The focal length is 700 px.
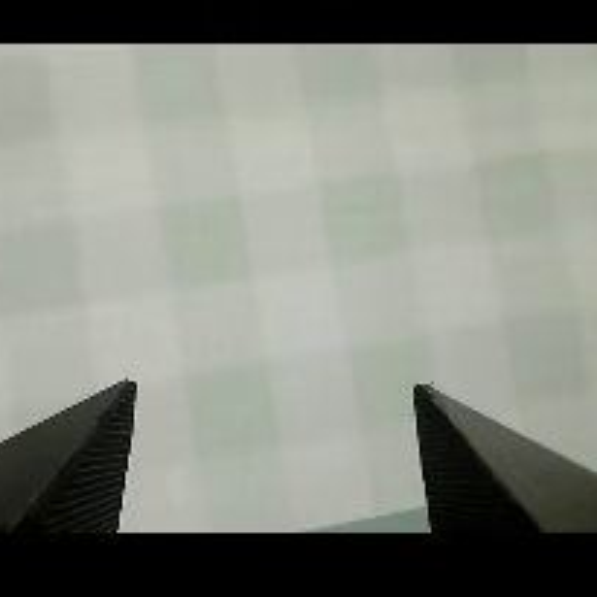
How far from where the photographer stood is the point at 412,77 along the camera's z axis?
34.4cm

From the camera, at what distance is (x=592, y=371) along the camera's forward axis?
34.3cm

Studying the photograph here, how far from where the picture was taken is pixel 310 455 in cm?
32.3

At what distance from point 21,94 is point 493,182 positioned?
228 mm

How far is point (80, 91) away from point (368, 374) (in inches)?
7.43

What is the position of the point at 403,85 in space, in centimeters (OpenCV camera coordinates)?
(5.1, -10.4, 34.3)

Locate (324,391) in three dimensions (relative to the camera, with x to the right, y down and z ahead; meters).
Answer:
(0.012, 0.043, 0.326)

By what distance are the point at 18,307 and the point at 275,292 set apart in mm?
116

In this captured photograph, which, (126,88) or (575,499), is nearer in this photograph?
(575,499)

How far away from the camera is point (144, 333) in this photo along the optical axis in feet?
1.044

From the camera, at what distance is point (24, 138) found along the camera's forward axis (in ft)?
1.048

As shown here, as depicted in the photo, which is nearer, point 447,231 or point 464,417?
point 464,417

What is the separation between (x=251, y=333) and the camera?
325 mm

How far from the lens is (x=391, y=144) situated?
13.41 inches

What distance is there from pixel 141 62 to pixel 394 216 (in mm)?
141

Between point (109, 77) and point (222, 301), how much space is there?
118 millimetres

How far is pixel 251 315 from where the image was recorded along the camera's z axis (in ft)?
1.067

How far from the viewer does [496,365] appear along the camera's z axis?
0.338m

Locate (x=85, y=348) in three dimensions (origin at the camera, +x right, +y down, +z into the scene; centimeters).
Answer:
(-9.6, 2.2, 31.4)

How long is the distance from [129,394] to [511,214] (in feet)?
0.883

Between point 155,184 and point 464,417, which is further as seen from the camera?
point 155,184
